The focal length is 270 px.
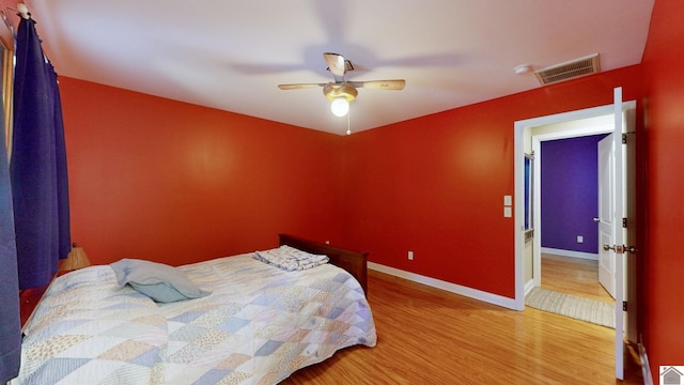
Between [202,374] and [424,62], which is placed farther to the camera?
[424,62]

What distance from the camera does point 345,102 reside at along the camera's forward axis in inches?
88.8

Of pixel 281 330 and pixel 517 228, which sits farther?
pixel 517 228

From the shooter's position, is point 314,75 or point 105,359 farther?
point 314,75

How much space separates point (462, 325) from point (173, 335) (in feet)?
8.20

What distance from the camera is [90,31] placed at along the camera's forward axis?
72.7 inches

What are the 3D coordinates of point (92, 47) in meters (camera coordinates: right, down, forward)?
(-1.92, -1.12, 2.05)

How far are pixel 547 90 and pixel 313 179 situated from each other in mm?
3299

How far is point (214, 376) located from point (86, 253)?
2132 millimetres

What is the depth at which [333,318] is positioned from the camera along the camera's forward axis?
2.09m

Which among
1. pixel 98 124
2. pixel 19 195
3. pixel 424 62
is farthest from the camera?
pixel 98 124

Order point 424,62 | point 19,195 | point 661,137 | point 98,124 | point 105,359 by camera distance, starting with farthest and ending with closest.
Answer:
point 98,124 > point 424,62 > point 661,137 > point 19,195 > point 105,359

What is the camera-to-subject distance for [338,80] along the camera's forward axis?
236 cm

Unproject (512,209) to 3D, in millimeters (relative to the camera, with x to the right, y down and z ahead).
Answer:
(1944, 189, 3035)

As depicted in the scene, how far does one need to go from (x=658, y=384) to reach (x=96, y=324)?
2.92 metres

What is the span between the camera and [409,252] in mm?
4039

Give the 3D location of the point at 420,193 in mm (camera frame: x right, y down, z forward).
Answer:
(1149, 8, 3895)

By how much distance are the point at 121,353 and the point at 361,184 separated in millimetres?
3911

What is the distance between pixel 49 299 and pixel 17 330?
0.82 m

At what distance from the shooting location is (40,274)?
1.33m

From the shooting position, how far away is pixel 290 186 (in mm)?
4270

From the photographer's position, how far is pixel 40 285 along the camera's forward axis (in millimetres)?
1318

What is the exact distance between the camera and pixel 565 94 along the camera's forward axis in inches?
105
